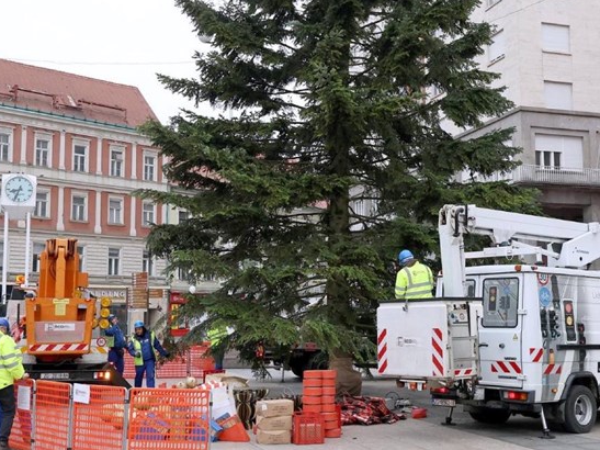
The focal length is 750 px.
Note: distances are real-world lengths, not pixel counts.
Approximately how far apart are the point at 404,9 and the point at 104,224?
3853cm

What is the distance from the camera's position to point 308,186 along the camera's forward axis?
553 inches

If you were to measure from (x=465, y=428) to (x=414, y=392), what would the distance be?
186 inches

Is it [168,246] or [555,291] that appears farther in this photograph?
[168,246]

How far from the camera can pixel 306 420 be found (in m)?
10.5

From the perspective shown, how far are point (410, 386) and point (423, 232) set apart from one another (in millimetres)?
3781

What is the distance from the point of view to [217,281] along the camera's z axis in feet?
48.6

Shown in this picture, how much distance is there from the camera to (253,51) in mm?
14689

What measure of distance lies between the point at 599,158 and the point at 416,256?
2696 cm

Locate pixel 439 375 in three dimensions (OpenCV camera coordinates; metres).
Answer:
(1.90, 2.05, 10.23)

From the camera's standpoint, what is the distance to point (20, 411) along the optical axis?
10284 mm

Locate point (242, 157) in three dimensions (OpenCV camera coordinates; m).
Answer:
(-1.04, -1.24, 13.84)

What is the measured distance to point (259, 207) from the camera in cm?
1373

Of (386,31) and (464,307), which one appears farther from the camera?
(386,31)

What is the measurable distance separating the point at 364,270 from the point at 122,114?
42.7 meters

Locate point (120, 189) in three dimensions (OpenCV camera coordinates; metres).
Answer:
(-12.07, -2.39, 50.93)

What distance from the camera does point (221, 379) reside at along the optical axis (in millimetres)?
12293

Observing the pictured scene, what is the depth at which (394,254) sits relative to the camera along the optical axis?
13939 mm

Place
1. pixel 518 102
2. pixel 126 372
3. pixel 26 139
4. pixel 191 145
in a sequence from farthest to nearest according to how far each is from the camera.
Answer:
pixel 26 139
pixel 518 102
pixel 126 372
pixel 191 145

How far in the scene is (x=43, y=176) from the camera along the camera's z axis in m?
47.7

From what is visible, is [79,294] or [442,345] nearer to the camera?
[442,345]

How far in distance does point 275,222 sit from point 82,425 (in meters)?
6.35

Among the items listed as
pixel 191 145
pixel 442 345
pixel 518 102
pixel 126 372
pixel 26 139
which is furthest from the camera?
pixel 26 139
